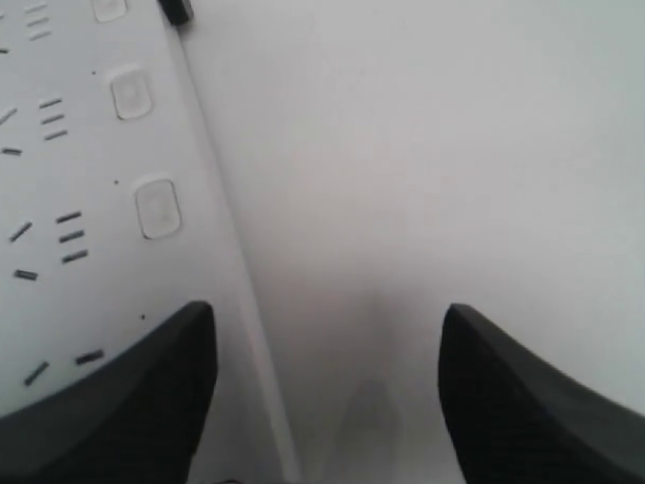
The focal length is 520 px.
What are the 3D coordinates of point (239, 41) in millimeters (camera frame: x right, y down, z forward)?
(-32, -78, 199)

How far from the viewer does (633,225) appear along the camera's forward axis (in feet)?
0.524

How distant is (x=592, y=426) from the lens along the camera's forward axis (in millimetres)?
69

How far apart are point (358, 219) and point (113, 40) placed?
101mm

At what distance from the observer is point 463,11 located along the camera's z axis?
0.193 m

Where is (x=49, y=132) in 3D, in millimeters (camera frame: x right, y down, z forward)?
(-85, -34, 161)

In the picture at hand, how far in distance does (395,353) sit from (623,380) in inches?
2.48

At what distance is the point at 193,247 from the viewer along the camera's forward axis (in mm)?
145

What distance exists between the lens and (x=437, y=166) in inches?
6.81

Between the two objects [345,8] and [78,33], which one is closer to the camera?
[78,33]

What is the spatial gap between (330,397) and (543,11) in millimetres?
154

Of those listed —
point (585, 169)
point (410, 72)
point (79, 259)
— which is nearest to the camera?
point (79, 259)

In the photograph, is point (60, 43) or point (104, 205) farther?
point (60, 43)

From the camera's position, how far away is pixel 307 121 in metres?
0.185

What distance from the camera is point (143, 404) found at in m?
0.079

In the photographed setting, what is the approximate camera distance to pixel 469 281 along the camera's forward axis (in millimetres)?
160

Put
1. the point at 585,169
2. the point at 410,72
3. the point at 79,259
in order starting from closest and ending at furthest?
the point at 79,259, the point at 585,169, the point at 410,72

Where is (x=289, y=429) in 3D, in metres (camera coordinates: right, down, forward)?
(-0.009, 0.053, 0.151)

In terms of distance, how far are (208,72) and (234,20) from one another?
25 millimetres

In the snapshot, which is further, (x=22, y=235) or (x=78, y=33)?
(x=78, y=33)

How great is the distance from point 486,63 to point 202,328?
0.139 meters

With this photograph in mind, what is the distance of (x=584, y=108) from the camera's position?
0.565 ft

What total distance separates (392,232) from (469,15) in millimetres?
90
